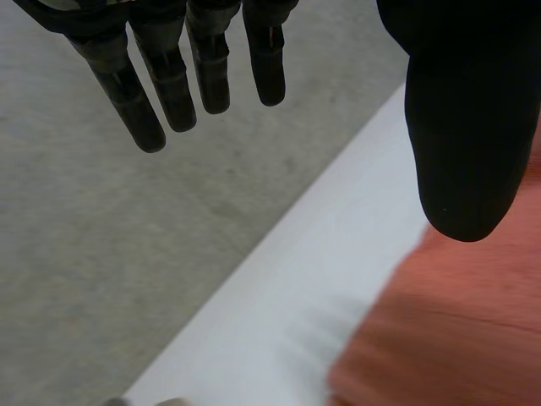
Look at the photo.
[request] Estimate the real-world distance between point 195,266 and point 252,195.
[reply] 0.189 metres.
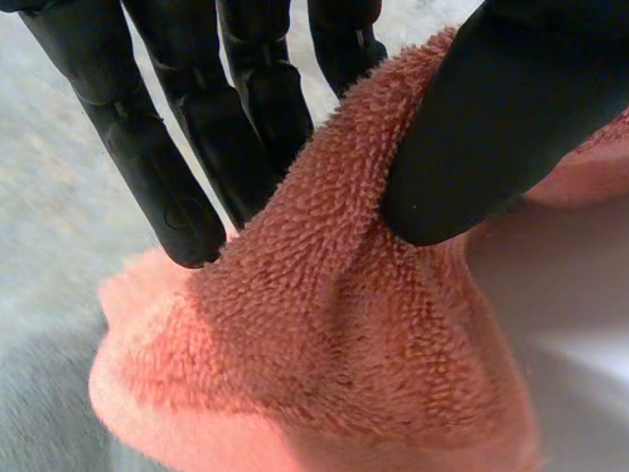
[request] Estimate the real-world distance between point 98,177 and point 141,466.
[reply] 0.432 metres.
